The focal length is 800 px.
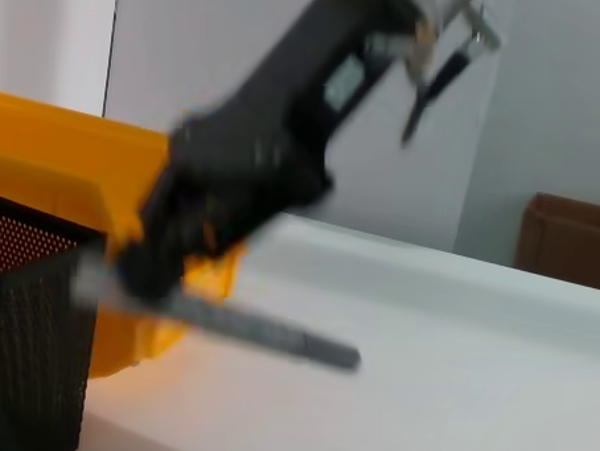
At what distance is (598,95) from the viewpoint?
2.93 meters

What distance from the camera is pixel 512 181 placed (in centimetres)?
307.4

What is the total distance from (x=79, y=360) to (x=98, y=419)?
6.3 cm

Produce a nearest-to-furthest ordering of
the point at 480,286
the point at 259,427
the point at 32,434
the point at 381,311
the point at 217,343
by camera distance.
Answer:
1. the point at 32,434
2. the point at 259,427
3. the point at 217,343
4. the point at 381,311
5. the point at 480,286

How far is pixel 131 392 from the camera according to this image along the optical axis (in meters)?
0.44

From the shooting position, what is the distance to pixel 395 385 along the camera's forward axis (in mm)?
514

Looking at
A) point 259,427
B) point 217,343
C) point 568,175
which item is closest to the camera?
point 259,427

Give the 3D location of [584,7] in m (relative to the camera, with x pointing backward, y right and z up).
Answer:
(-2.851, 0.986, 0.760)

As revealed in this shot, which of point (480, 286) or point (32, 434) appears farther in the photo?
point (480, 286)

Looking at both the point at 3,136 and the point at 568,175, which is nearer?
the point at 3,136

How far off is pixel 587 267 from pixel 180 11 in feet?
6.97

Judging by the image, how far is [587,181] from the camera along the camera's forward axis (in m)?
3.01

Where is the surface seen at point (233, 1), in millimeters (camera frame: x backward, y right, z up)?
(-809, -68, 227)

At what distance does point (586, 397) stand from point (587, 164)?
2.61 m

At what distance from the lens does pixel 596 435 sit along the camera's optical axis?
1.659 feet

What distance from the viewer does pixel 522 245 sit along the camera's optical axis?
2.90 meters

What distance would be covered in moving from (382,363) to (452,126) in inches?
13.98

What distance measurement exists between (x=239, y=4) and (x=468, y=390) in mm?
465

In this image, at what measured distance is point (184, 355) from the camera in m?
0.50

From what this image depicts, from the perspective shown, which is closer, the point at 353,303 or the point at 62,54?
the point at 353,303

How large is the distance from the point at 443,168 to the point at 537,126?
7.543ft

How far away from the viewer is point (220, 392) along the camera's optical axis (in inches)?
18.19

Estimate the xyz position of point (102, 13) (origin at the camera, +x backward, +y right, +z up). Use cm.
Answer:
(-79.7, -19.9, 21.3)
